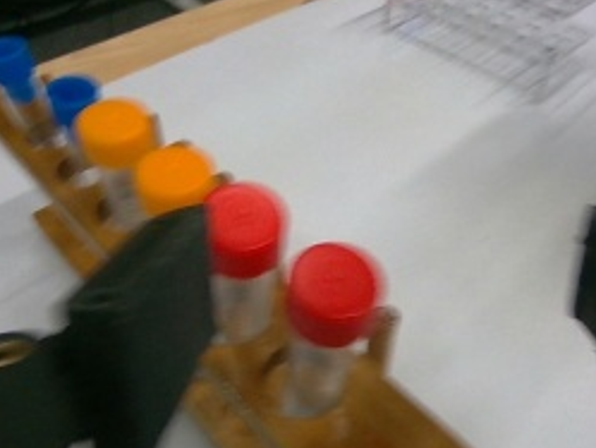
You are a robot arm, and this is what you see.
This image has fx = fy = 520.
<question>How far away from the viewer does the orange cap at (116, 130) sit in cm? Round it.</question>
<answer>15 cm</answer>
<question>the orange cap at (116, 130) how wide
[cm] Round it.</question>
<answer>2 cm</answer>
